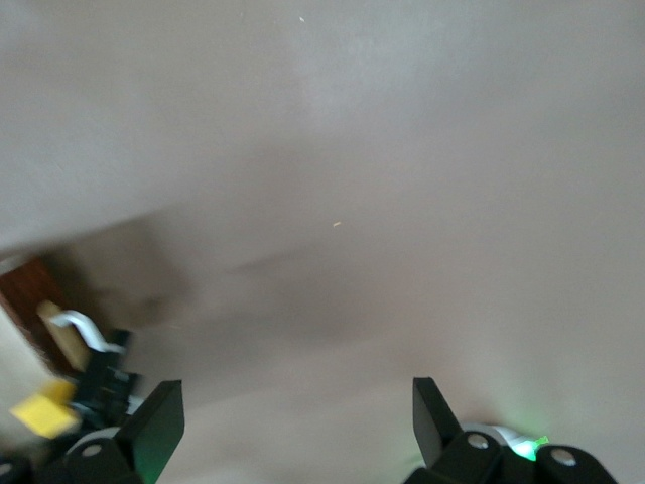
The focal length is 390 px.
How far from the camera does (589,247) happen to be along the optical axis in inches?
23.56

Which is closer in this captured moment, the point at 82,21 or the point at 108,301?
the point at 82,21

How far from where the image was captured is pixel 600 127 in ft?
1.765

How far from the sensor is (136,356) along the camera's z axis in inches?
26.04

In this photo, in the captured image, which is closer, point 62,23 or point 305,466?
point 62,23

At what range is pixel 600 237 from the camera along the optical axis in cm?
59.3

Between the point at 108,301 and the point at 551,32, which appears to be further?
the point at 108,301

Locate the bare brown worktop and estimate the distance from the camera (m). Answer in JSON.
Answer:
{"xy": [383, 151], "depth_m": 0.549}

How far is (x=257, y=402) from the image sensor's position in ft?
2.282

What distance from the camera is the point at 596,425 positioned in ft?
2.352

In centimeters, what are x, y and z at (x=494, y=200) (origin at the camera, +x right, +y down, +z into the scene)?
(25.0, -6.4, 57.2)

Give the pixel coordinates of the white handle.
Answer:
(83,328)

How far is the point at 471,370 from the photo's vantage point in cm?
67.5

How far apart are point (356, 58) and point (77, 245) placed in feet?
1.618

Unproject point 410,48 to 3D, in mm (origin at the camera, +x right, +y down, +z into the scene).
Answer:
(112, -253, 504)

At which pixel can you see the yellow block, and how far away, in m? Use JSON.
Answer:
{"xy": [42, 413], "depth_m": 0.480}

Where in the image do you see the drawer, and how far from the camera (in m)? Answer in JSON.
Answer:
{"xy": [30, 293], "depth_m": 0.453}

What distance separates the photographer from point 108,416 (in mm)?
452

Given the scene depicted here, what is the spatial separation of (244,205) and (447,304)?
0.357 meters

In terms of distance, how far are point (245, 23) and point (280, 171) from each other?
0.193 m

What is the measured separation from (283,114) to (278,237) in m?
0.178
